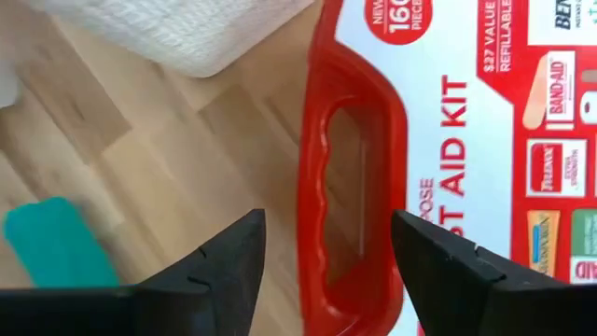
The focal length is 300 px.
Q: In comparison with the white basket at (191, 34), is the red first-aid case at (459, 77) positioned left or right in the photo?
A: Right
Q: Is the gripper's fingertip position short of the white basket at (191, 34) after moving 4 cm forward? Write 1 for yes and 0 for no.
A: 1
